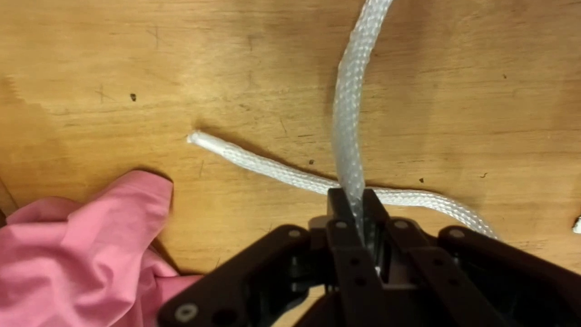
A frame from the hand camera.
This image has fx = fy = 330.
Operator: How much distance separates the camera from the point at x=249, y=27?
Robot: roughly 218 mm
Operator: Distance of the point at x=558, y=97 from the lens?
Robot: roughly 236 mm
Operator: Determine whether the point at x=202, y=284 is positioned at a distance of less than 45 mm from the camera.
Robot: no
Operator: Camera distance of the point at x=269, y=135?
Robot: roughly 258 mm
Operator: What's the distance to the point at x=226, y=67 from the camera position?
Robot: roughly 232 mm
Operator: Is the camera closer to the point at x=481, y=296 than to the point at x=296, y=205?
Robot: yes
